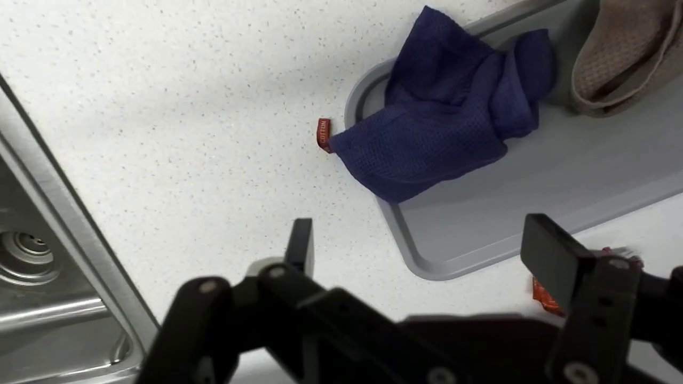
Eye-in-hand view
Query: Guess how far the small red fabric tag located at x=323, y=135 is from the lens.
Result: Approximately 40.5 centimeters.
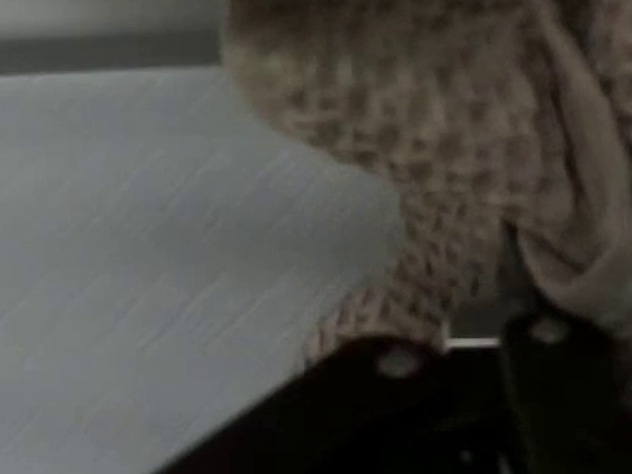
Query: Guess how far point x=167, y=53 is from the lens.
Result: Approximately 18.7 centimeters.
